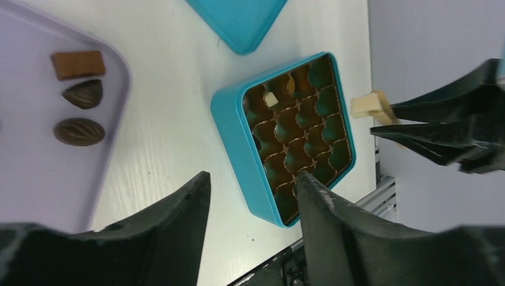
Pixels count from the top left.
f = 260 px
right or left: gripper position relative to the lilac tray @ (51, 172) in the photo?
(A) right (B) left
A
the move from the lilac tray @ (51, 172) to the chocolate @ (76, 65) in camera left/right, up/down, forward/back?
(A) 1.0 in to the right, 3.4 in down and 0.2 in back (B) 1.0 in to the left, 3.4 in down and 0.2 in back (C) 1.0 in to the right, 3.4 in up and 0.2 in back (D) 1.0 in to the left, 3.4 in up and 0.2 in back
C
